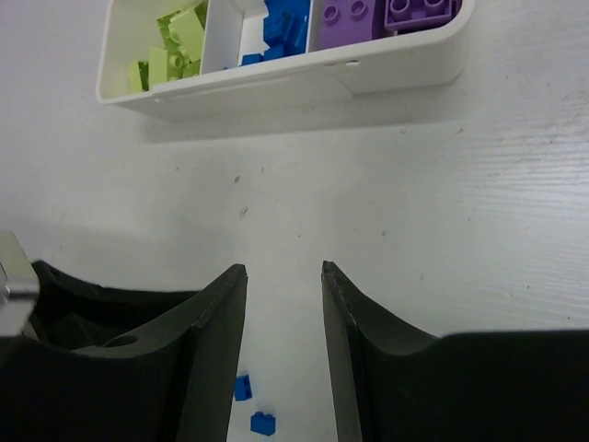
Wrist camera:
L/R offset from the jaws to the purple lego at pixel (351, 22) ... 4 cm right.
left or right from the gripper to the tiny blue brick at pixel (262, 423) ... Left.
the purple lego at pixel (351, 22) offset from fingertips along pointing direction ... 13 cm.
depth at the tiny blue brick at pixel (262, 423) ... 24 cm.
